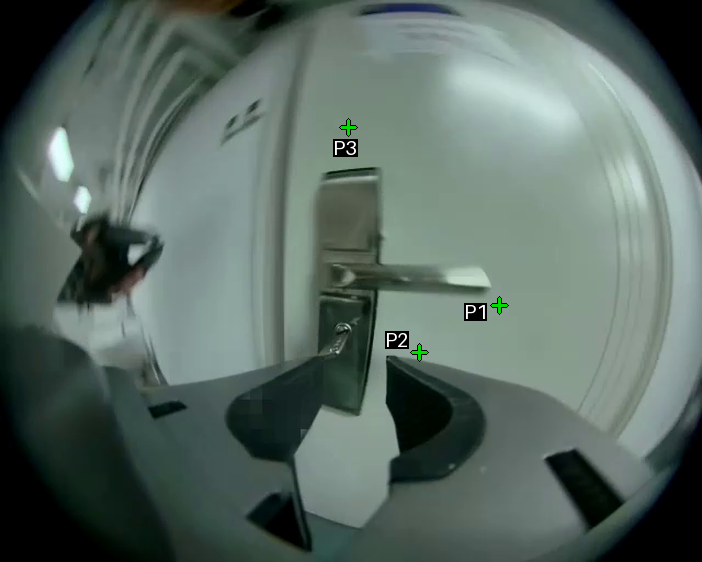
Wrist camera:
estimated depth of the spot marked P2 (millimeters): 180
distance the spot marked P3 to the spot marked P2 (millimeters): 304
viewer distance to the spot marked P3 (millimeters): 178
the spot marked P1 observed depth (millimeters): 153
